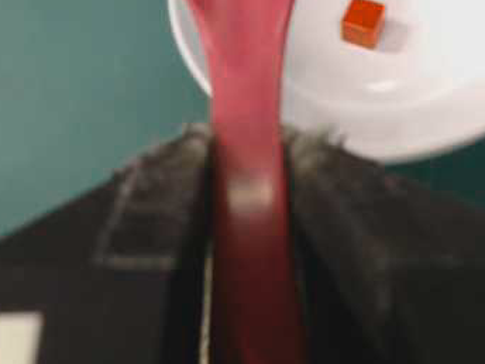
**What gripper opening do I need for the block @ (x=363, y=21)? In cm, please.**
around 1.4cm

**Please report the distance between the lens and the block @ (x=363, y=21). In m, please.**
around 0.344m

